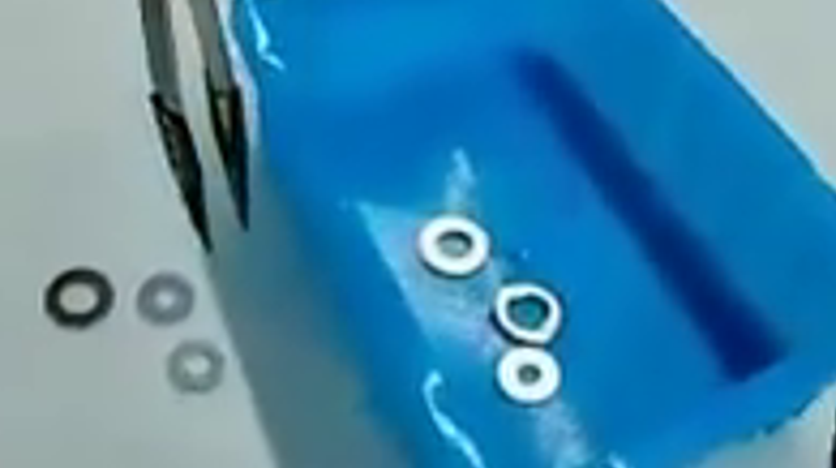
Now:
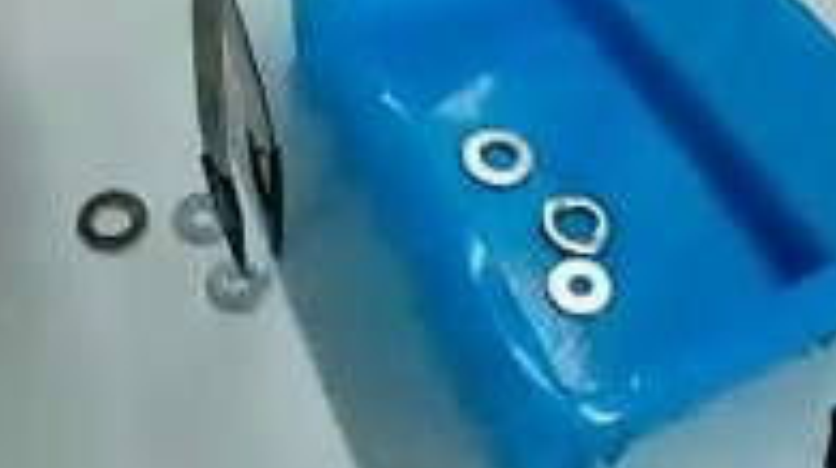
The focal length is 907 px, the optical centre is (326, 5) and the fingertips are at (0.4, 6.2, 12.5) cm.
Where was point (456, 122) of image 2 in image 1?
[413, 210]
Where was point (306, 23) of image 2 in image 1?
[268, 111]
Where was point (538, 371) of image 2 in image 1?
[482, 460]
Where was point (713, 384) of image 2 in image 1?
out of view
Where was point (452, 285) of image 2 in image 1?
[403, 373]
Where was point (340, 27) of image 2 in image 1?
[301, 111]
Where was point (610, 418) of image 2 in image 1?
out of view
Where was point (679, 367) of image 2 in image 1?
[625, 455]
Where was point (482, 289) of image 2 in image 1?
[432, 378]
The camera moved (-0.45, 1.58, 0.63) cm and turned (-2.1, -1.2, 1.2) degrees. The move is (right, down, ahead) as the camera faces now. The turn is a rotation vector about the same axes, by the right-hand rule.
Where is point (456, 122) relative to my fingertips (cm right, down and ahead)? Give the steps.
Match in image 1: (413, 210)
Lens distortion: small
With the camera's turn undone = (413, 210) rotated by (2.1, 1.2, -1.2) degrees = (435, 174)
Disparity in y = 174 - 122 = 52 px
Pixels from centre = 174 - 5 = 169 px
Depth = (focal length * move down - pixels from centre * move ahead) / disparity = (907 * 1.58 - 169 * 0.63) / 52 = (1433.06 - 106.47) / 52 = 1326.59 / 52 = 25.5 cm
Right of the camera = (x - centre x) * depth / focal length = (456 - 326) * 25.5 / 907 = 3.7 cm
Down from the camera = (y - centre y) * depth / focal length = (122 - 5) * 25.5 / 907 = 3.3 cm
From the fingertips = (right, down, depth) - fingertips = (3.7, 3.3, 25.5) - (0.4, 6.2, 12.5) = (3.3, -2.9, 13.0) cm
Would closing now pinch that exact spot? no
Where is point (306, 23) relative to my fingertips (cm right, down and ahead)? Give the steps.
Match in image 1: (268, 111)
Lens distortion: small
With the camera's turn undone = (268, 111) rotated by (2.1, 1.2, -1.2) degrees = (289, 78)
Disparity in y = 78 - 23 = 55 px
Pixels from centre = 78 - 5 = 73 px
Depth = (focal length * move down - pixels from centre * move ahead) / disparity = (907 * 1.58 - 73 * 0.63) / 55 = (1433.06 - 45.99) / 55 = 1387.07 / 55 = 25.2 cm
Right of the camera = (x - centre x) * depth / focal length = (306 - 326) * 25.2 / 907 = -0.6 cm
Down from the camera = (y - centre y) * depth / focal length = (23 - 5) * 25.2 / 907 = 0.5 cm
From the fingertips = (right, down, depth) - fingertips = (-0.6, 0.5, 25.2) - (0.4, 6.2, 12.5) = (-1.0, -5.7, 12.7) cm
Would closing now pinch that exact spot? no
